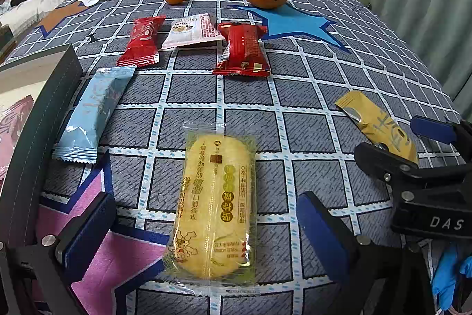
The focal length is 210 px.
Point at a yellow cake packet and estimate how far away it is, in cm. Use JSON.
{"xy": [214, 205], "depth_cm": 9.8}
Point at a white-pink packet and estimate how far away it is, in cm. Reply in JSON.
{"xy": [195, 30], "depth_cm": 18.6}
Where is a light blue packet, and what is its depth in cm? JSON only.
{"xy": [93, 113], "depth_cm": 13.1}
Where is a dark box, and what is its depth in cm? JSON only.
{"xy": [47, 112], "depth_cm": 12.5}
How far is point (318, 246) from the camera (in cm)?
7.5
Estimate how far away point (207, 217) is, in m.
0.094
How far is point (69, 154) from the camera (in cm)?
11.8
